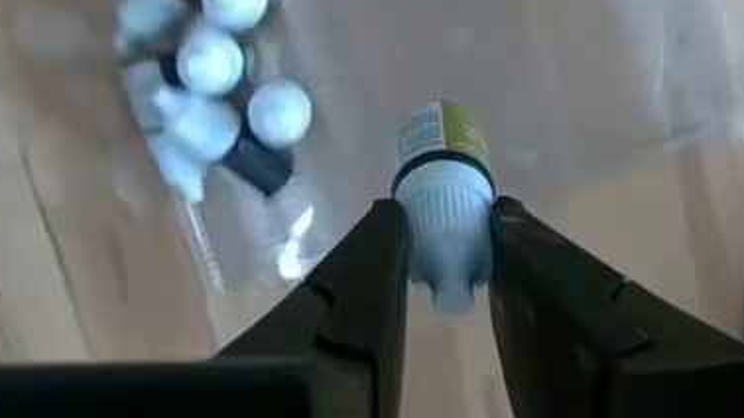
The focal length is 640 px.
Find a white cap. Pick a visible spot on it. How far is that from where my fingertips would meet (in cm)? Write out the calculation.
Where the fingertips would meet: at (449, 226), depth ≈ 10.9 cm
White cap: at (282, 101), depth ≈ 19.3 cm
Forward = object depth - fingertip depth = 19.3 - 10.9 = 8.4 cm
Right of the fingertips ≈ -4.2 cm
Down from the fingertips ≈ -2.3 cm
Distance = √(forward² + right² + down²) = √(8.4² + (-4.2)² + (-2.3)²) = 9.7 cm
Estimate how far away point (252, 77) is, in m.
0.214
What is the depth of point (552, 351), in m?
0.072
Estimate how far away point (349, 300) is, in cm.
7.0
